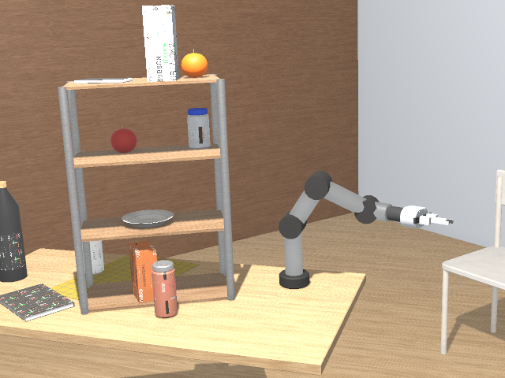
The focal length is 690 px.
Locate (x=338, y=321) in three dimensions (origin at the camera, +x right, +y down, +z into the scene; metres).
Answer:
(0.222, 0.342, 1.775)

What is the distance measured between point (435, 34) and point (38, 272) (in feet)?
11.856

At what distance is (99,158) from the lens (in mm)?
1872

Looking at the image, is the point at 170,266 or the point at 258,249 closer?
the point at 170,266

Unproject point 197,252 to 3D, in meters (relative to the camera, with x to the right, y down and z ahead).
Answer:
(-0.396, 0.459, 4.983)

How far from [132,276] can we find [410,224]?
2.600 feet

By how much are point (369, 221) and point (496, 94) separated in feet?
9.734

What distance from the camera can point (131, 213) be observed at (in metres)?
2.007

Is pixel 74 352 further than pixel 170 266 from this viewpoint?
Yes

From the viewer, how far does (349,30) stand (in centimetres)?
549.3

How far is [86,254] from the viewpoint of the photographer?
2047mm

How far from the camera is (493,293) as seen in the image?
349.1cm

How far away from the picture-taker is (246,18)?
4.932 m

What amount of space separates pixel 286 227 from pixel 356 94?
3863 millimetres

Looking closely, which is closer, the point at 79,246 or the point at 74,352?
the point at 79,246

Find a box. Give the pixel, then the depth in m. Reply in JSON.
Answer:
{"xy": [160, 42], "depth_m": 1.778}

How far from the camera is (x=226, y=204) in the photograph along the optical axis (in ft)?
6.138

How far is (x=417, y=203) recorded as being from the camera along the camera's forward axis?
531.6 cm
